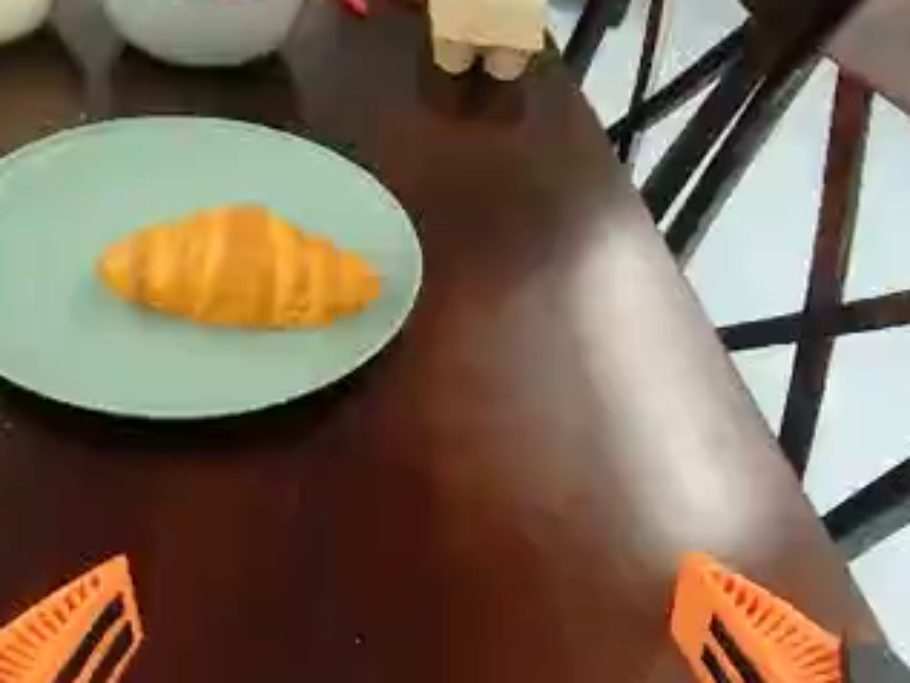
What distance is there between the golden croissant and the green plate?
(A) 2.8 inches
(B) 4.5 inches
(B)

From the camera's point of view, which is nearer: the golden croissant or the egg carton?
(A) the golden croissant
(B) the egg carton
(A)

the golden croissant broader than 5 inches
(A) Yes
(B) No
(B)

Okay, and how long is the golden croissant?
(A) 2.7 inches
(B) 11.0 inches
(C) 5.4 inches
(D) 1.3 inches
(C)

please estimate depth for the green plate
(A) 13.2 inches
(B) 26.8 inches
(A)

